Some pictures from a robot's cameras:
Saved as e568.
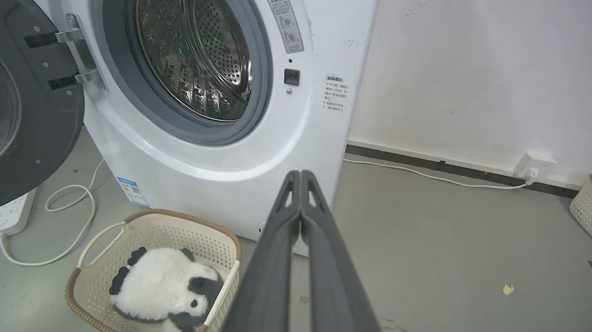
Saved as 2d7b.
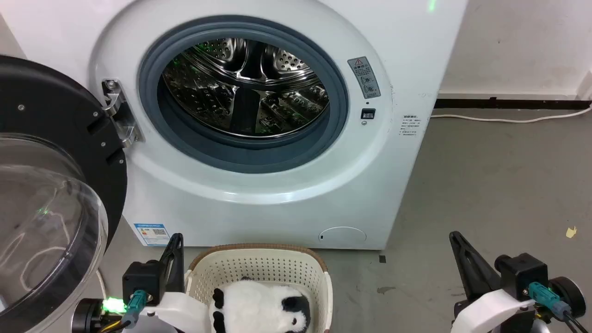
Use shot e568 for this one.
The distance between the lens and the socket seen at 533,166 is 757 mm.
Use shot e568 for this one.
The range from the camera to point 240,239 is 654 mm.
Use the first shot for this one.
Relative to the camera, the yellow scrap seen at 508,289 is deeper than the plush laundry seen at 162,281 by 111 mm.
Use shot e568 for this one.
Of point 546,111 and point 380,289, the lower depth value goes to point 380,289.
